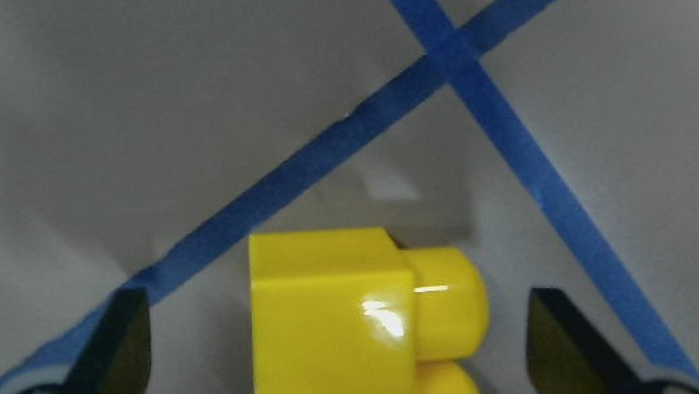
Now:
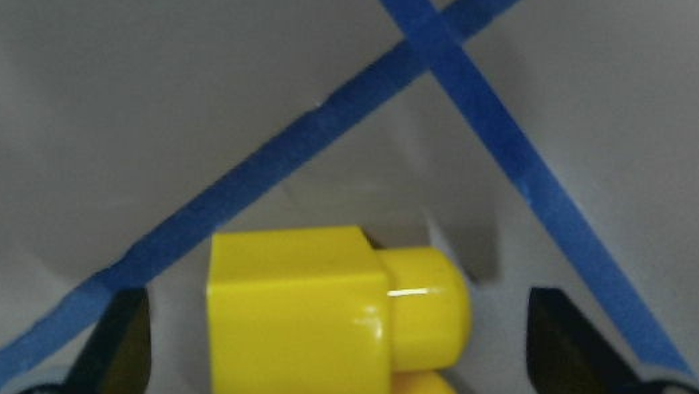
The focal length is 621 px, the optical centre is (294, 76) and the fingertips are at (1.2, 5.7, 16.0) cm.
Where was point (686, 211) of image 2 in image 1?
[686, 214]
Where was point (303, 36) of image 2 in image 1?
[332, 52]
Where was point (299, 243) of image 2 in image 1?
[330, 243]
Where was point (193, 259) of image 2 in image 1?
[232, 257]
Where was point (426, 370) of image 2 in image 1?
[446, 359]
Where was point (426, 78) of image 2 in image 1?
[446, 90]
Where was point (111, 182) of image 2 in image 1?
[155, 186]
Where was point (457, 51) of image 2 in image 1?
[474, 66]
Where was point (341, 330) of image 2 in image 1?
[371, 323]
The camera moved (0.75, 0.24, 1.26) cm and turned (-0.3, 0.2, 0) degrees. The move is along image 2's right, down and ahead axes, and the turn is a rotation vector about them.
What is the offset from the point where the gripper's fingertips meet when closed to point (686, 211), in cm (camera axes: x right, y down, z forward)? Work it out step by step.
Match in image 1: (686, 214)
Lens distortion: small
With the camera's turn undone = (686, 214) rotated by (0.3, -0.2, 0) degrees = (683, 210)
Disparity in x = 683 - 686 = -3 px, too small to triangulate
Depth by eye ≈ 16.6 cm
Right of the camera = (x - centre x) × depth / focal length = (686 - 294) × 16.6 / 621 = 10.5 cm
Down from the camera = (y - centre y) × depth / focal length = (211 - 76) × 16.6 / 621 = 3.6 cm
From the fingertips = (right, down, depth) - fingertips = (10.5, 3.6, 16.6) - (1.2, 5.7, 16.0) = (9.3, -2.1, 0.6) cm
Would the fingertips close on that exact spot? no
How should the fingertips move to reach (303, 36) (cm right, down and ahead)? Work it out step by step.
Match in image 1: (332, 52)
Lens distortion: small
With the camera's turn undone = (332, 52) rotated by (0.3, -0.2, 0) degrees = (330, 49)
Disparity in x = 330 - 303 = 27 px
Pixels from centre = 330 - 294 = 36 px
Depth = (focal length × move right - pixels from centre × move ahead) / disparity = (621 × 0.75 - 36 × 1.26) / 27 = (465.75 - 45.36) / 27 = 420.39 / 27 = 15.6 cm
Right of the camera = (x - centre x) × depth / focal length = (303 - 294) × 15.6 / 621 = 0.2 cm
Down from the camera = (y - centre y) × depth / focal length = (36 - 76) × 15.6 / 621 = -1.0 cm
From the fingertips = (right, down, depth) - fingertips = (0.2, -1.0, 15.6) - (1.2, 5.7, 16.0) = (-1.0, -6.7, -0.4) cm
Would the fingertips close on that exact spot? no
